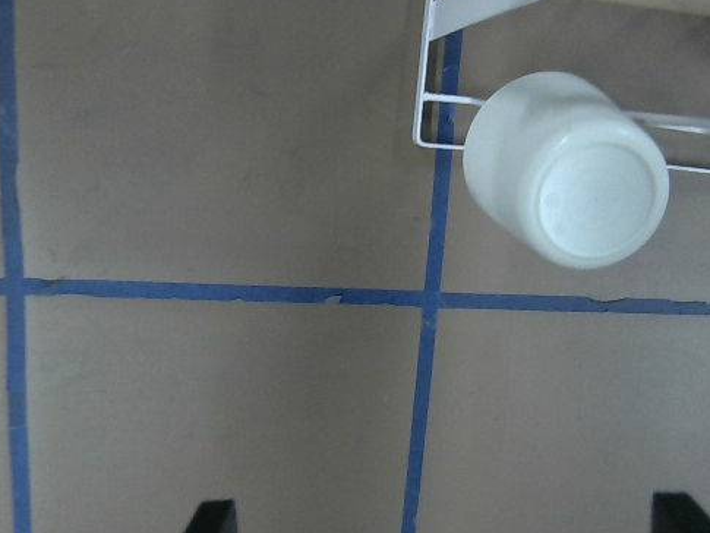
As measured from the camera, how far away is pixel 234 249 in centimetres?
39.6

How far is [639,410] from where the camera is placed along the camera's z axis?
1.461ft

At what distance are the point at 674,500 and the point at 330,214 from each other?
0.932 ft

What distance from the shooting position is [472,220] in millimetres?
406

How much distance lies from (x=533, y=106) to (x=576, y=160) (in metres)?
0.04

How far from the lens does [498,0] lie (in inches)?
9.77

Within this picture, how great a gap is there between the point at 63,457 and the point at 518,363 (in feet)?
0.93

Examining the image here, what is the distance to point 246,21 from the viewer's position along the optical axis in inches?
14.58

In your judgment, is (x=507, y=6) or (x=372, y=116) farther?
(x=372, y=116)

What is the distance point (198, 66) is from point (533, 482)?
0.33 m

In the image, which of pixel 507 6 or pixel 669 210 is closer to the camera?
pixel 507 6

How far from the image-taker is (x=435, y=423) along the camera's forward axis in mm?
433

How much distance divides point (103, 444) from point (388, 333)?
18.3 cm

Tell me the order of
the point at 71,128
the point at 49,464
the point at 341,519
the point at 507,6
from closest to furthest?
the point at 507,6, the point at 71,128, the point at 49,464, the point at 341,519

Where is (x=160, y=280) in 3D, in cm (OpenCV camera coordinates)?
(-11.1, 0.8, 39.6)

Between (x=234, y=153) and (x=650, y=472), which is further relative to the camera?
(x=650, y=472)

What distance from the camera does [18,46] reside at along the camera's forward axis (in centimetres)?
36.3

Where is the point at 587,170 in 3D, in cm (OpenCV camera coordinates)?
(8.4, -3.5, 24.3)

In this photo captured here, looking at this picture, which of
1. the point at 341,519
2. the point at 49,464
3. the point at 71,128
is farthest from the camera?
the point at 341,519

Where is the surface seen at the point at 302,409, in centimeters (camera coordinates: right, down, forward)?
(-3.2, 8.8, 42.2)

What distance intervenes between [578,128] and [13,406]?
34.7 cm

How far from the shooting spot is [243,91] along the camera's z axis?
378 mm

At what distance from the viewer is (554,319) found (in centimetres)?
42.6
